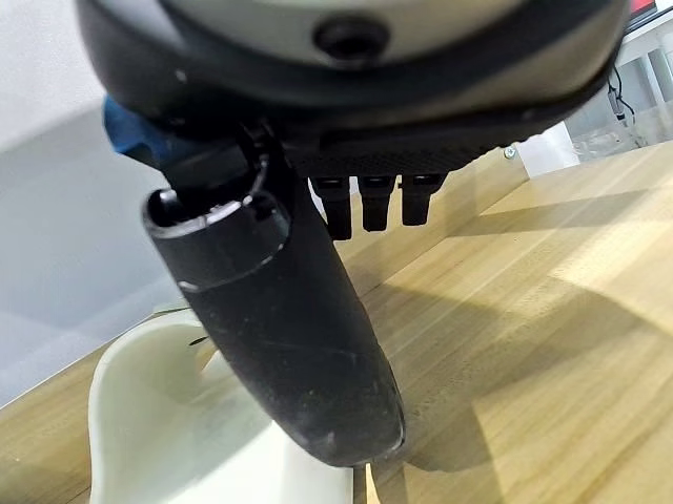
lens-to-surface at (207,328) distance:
6.0 cm.
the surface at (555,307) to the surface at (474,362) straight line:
4.2 cm.
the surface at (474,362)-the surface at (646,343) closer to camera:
The surface at (646,343).
